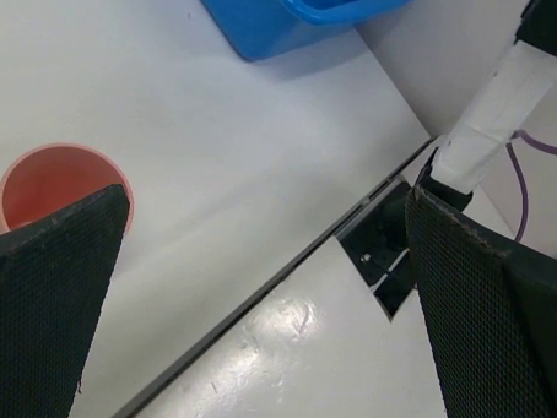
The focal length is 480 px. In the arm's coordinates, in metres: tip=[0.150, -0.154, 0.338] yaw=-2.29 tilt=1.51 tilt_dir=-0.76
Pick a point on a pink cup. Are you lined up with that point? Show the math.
Pink cup: at (57, 174)
Spot straight below the gripper: (30, 360)
Offset right in the image: about -0.033 m (measured in the arm's xy plane; from this camera angle, the point appears right of the landing spot)
Offset up in the image: about 0.112 m
Image right, in the arm's axes = (cos(yaw), sin(yaw)) = (cos(-2.29), sin(-2.29)) = (-0.659, -0.752)
Image up, in the arm's axes = (-sin(yaw), cos(yaw)) = (0.752, -0.659)
Move = offset right * image right + offset up * image up = -0.033 * (-0.659, -0.752) + 0.112 * (0.752, -0.659) = (0.106, -0.049) m
Target = tip + move = (0.150, -0.154) + (0.106, -0.049) = (0.256, -0.203) m
Distance to move = sqrt(0.106^2 + (-0.049)^2) = 0.117 m
Lined up (within 0.02 m)? 0.117 >= 0.02, so no
